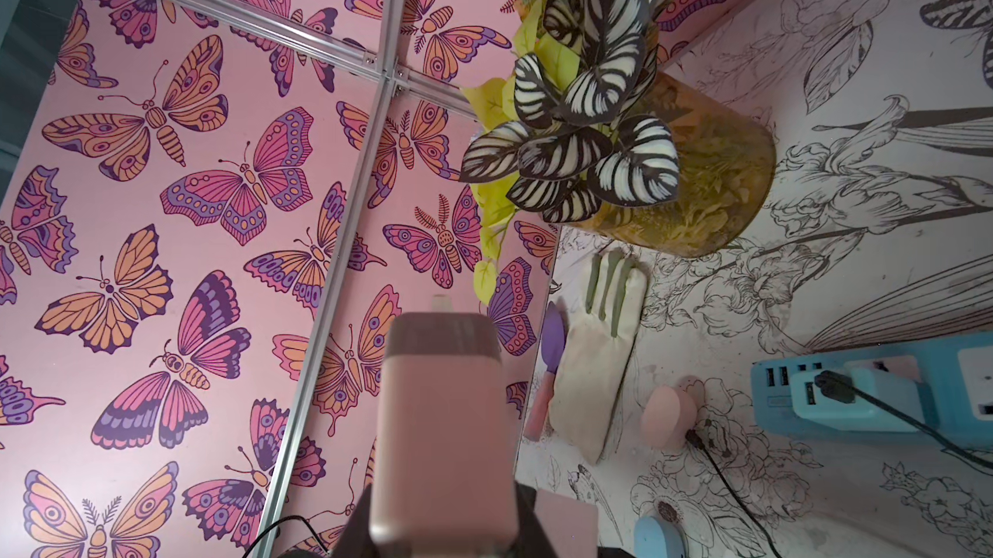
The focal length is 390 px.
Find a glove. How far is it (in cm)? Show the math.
Pixel: (603, 320)
Opposite edges: (569, 442), (622, 252)
Size in pixels = sqrt((622 - 569)^2 + (442 - 252)^2) = 197 px
True size ≈ 25.4 cm
Depth = focal length * true size / size in pixels = 390 * 25.4 / 197 = 50.3 cm
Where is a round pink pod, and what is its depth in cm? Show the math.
Pixel: (669, 413)
Opposite edges: (658, 448), (678, 388)
Size in pixels = sqrt((678 - 658)^2 + (448 - 388)^2) = 63 px
True size ≈ 5.8 cm
Depth = focal length * true size / size in pixels = 390 * 5.8 / 63 = 35.9 cm
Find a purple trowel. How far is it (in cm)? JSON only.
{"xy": [552, 342], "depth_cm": 64.8}
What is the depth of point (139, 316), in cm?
68.0
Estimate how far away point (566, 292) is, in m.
0.666
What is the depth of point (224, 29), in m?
0.729
